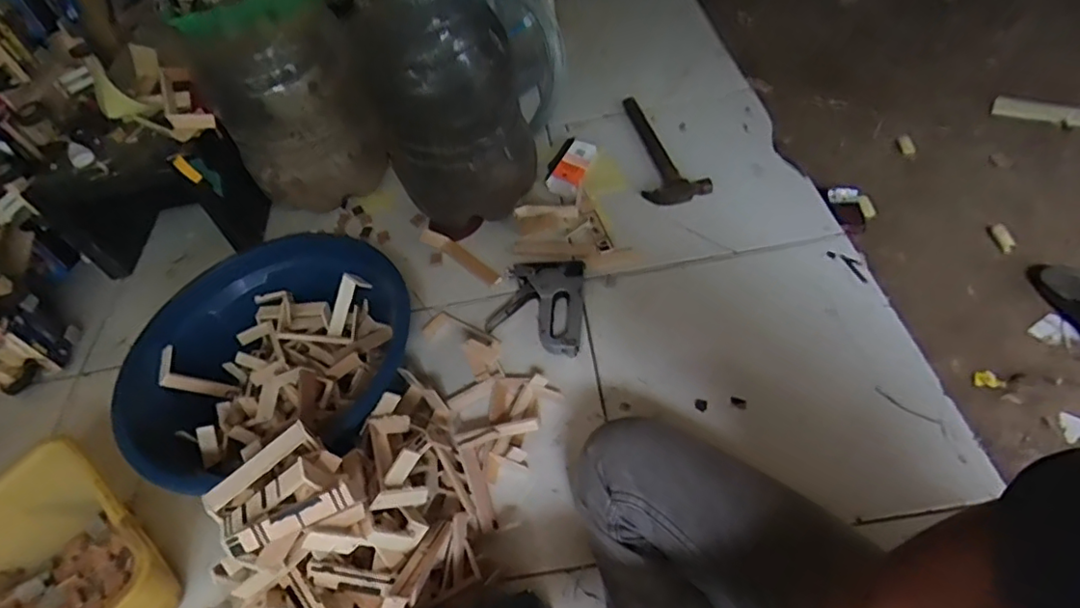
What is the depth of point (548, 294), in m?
0.818
